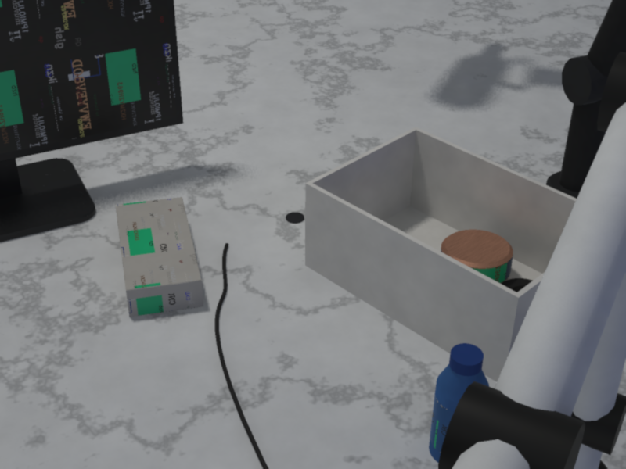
Query: I need the depth offset of the point at x=159, y=96 relative to the box seen at x=158, y=257, please. Round it. Write numbers in words.
Result: Seventeen centimetres.
Query: I need the depth offset of the coin seen at x=295, y=217 relative to the point at x=134, y=291, please. Round it. Write numbers in words.
Result: Nineteen centimetres.
Query: How much farther than the point at x=562, y=342 is the can seen at x=480, y=252 from the camera? Round it. Write numbers in words.
Result: Sixty-three centimetres.
Query: Say how far the box seen at x=158, y=257 is from the can seen at x=480, y=252. Round it. Write numbers in words.
Result: Thirty-eight centimetres.
